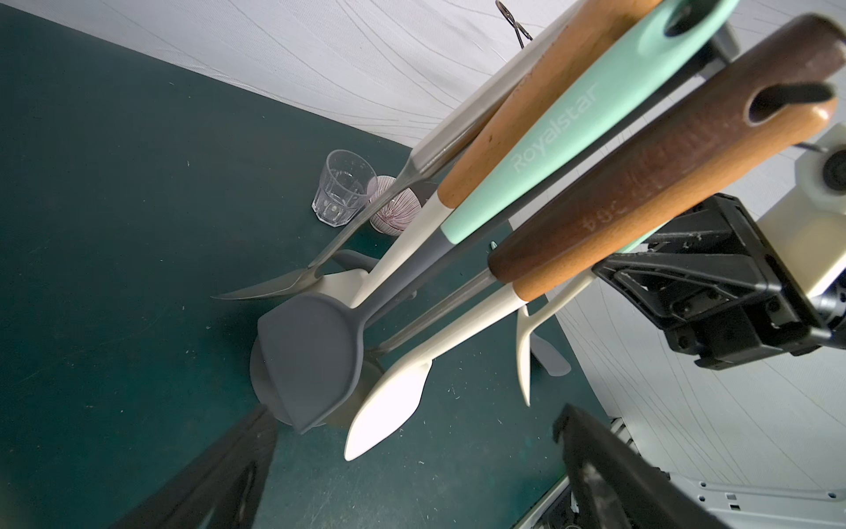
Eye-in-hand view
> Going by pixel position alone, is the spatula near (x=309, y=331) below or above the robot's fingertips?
Above
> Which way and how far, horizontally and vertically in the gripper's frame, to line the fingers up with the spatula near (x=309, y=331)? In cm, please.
Left 8.4 cm, then down 6.5 cm
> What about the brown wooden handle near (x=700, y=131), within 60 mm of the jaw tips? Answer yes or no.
No
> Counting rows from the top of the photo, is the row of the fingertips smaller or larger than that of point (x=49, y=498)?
Smaller
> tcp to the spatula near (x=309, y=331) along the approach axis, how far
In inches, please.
About 4.7 in
